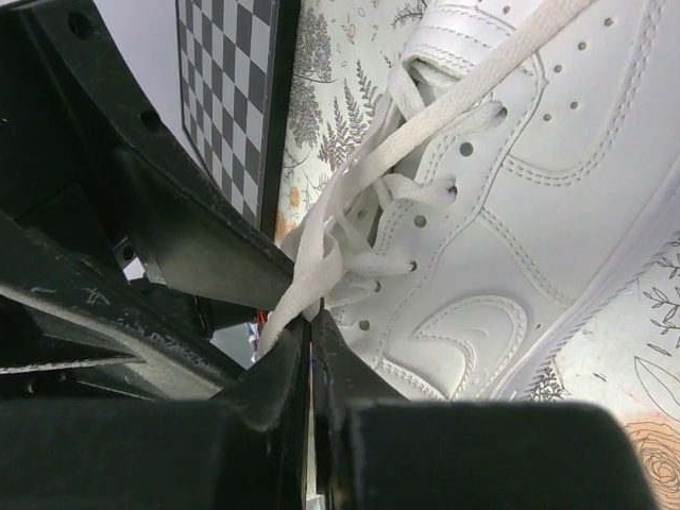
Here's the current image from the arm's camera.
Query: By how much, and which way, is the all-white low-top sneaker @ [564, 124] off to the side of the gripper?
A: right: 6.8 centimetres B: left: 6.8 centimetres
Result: A
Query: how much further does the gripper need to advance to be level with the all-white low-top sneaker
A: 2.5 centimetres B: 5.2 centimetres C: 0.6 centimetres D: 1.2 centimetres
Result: A
